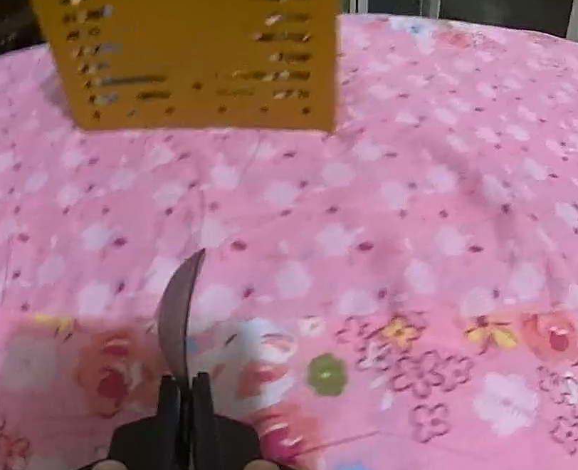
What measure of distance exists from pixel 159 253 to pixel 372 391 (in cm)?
10.0

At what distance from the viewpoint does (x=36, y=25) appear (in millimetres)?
802

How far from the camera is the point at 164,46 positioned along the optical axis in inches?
7.80

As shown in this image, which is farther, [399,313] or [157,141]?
[157,141]

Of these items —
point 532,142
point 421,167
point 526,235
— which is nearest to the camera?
point 526,235

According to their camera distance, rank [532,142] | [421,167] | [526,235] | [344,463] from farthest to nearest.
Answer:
1. [532,142]
2. [421,167]
3. [526,235]
4. [344,463]

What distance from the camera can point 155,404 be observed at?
132 mm

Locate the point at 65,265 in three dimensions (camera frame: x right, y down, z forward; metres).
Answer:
(-0.095, 0.012, 0.169)

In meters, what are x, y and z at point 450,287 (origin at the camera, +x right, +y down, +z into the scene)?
(0.065, 0.019, 0.166)

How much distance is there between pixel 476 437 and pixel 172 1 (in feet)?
0.71

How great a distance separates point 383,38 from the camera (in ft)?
1.03

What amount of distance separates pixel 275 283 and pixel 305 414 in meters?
0.05

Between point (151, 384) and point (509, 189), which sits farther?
point (509, 189)

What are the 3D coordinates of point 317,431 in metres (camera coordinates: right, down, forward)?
(0.011, 0.061, 0.129)

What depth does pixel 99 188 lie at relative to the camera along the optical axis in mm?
200

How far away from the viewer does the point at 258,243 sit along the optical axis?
179 millimetres

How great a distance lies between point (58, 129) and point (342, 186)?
6.88 inches

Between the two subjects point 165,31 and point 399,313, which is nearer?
point 399,313

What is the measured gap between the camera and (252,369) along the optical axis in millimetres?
143

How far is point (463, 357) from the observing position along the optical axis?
0.15 m

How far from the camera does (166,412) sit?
0.10 metres

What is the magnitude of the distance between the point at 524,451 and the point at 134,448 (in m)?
0.13

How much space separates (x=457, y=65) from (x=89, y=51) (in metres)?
0.25
